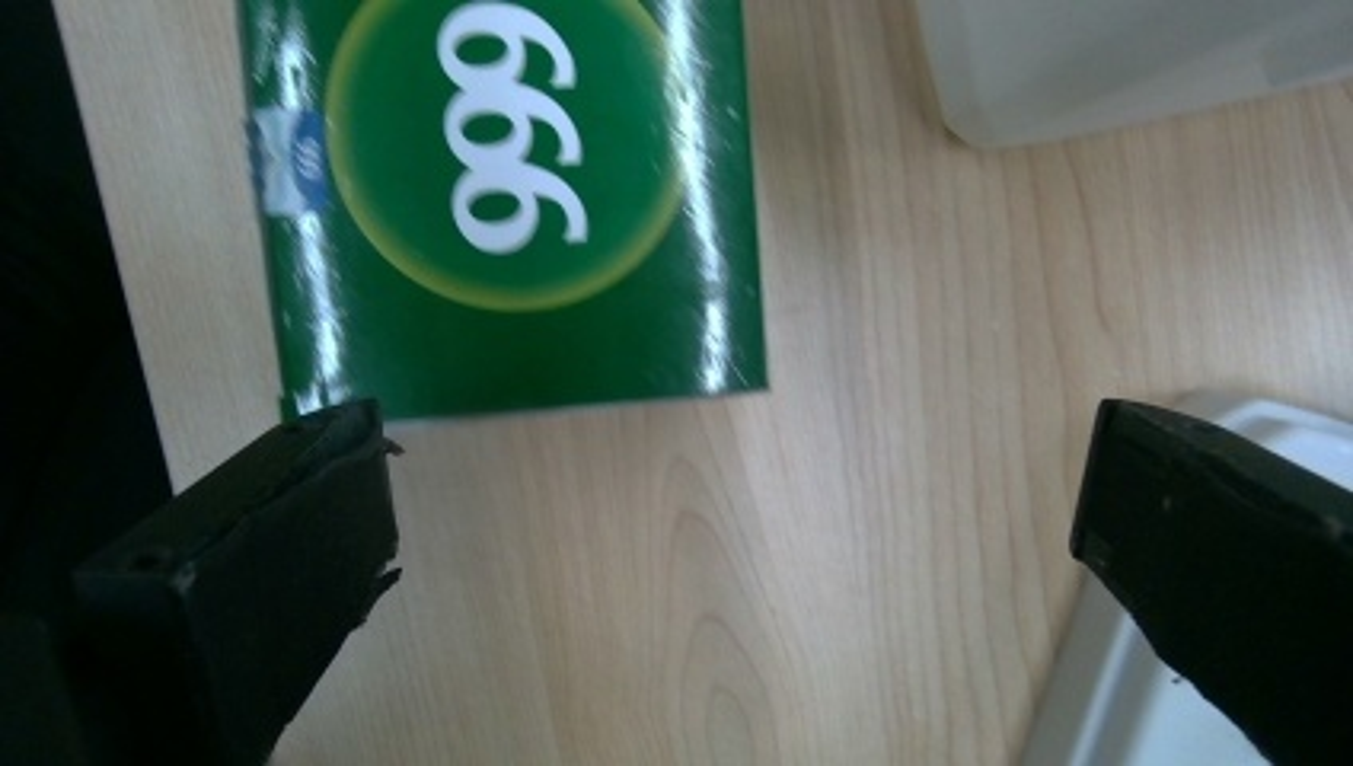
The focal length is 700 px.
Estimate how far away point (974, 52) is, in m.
0.165
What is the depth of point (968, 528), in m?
0.197
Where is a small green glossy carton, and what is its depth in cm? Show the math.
Pixel: (499, 151)
Opposite edges: (264, 213), (751, 179)
Apparent size = √((751 - 264)² + (213 - 179)²) = 488 px
Real size ≈ 7.3 cm
Depth = focal length · real size / apparent size = 700 · 7.3 / 488 = 10.5 cm
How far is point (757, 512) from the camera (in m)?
0.189
